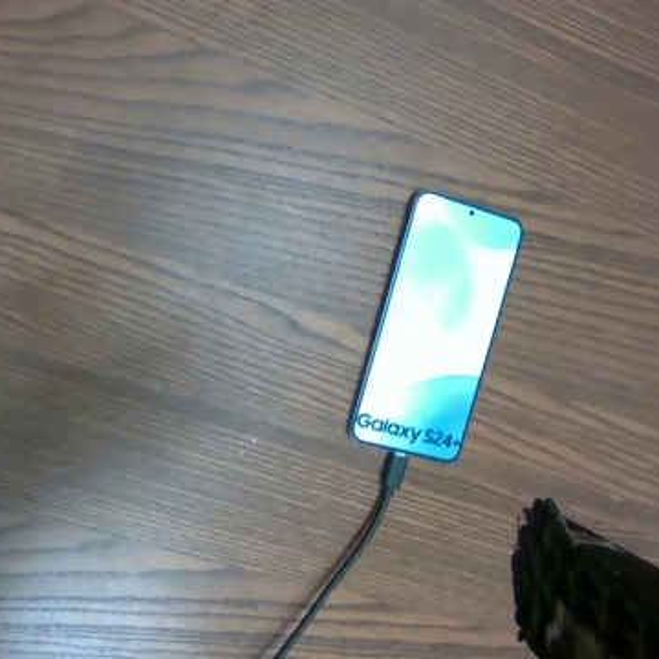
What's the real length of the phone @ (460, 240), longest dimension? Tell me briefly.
Around 15.7 centimetres long.
